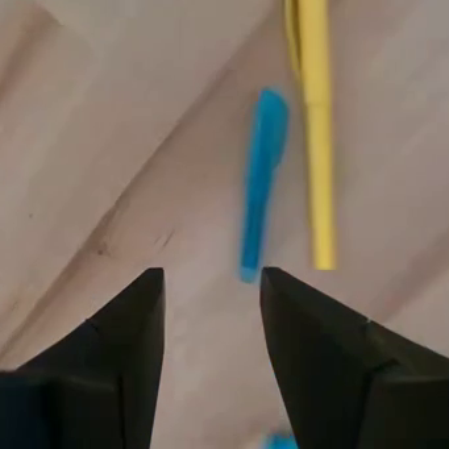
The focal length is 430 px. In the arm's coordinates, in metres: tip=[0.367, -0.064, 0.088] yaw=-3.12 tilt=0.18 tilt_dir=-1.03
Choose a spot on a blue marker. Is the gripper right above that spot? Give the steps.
Blue marker: at (261, 179)
Going straight down, the gripper lands at: (217, 213)
Offset right in the image ≈ 0.020 m
Offset up in the image ≈ 0.018 m
Image right, in the arm's axes = (cos(yaw), sin(yaw)) = (cos(-3.12), sin(-3.12)) = (-1.000, -0.022)
Image up, in the arm's axes = (-sin(yaw), cos(yaw)) = (0.022, -1.000)
Move = offset right × image right + offset up × image up = 0.020 × (-1.000, -0.022) + 0.018 × (0.022, -1.000) = (-0.020, -0.018) m
New position = tip + move = (0.367, -0.064) + (-0.020, -0.018) = (0.347, -0.082) m
Length of the move = √((-0.020)² + (-0.018)²) = 0.027 m
Lined up (within 0.02 m)? 0.027 ≥ 0.02, so no
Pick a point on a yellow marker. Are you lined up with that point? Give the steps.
Yellow marker: at (314, 120)
Going straight down, the gripper lands at: (217, 213)
Offset right in the image ≈ 0.042 m
Offset up in the image ≈ 0.044 m
Image right, in the arm's axes = (cos(yaw), sin(yaw)) = (cos(-3.12), sin(-3.12)) = (-1.000, -0.022)
Image up, in the arm's axes = (-sin(yaw), cos(yaw)) = (0.022, -1.000)
Move = offset right × image right + offset up × image up = 0.042 × (-1.000, -0.022) + 0.044 × (0.022, -1.000) = (-0.041, -0.045) m
New position = tip + move = (0.367, -0.064) + (-0.041, -0.045) = (0.326, -0.109) m
Length of the move = √((-0.041)² + (-0.045)²) = 0.061 m
Lined up (within 0.02 m)? 0.061 ≥ 0.02, so no
